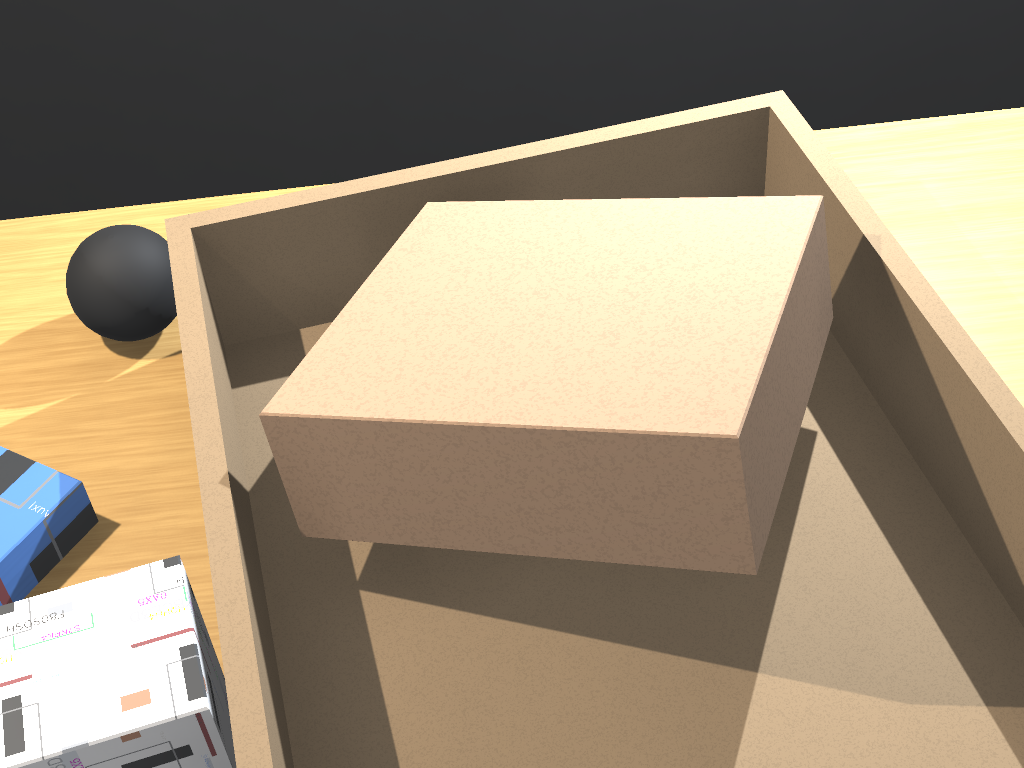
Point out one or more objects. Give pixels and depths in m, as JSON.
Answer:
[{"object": "ball", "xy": [122, 283], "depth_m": 0.662}]

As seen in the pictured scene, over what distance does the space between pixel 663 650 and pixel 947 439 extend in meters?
0.143

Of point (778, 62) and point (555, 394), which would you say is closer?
point (555, 394)

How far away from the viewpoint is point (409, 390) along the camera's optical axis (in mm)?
520

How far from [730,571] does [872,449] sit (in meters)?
0.146

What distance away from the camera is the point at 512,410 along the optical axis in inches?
19.52

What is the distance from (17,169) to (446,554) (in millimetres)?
612

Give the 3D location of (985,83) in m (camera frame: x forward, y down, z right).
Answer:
(1.064, -0.226, 0.355)

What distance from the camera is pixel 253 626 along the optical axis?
48.3 centimetres

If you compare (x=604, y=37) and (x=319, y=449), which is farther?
(x=604, y=37)

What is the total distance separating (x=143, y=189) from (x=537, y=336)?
61.6 cm

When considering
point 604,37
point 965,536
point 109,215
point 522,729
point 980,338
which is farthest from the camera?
point 604,37

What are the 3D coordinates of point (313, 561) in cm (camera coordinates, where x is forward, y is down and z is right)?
(58.8, 7.4, -8.2)

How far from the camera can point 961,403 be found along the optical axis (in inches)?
21.55

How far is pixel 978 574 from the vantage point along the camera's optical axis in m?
0.558

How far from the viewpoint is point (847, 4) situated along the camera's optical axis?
1008mm

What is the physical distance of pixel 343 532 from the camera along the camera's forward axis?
0.549m

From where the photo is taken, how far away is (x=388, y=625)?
561 millimetres
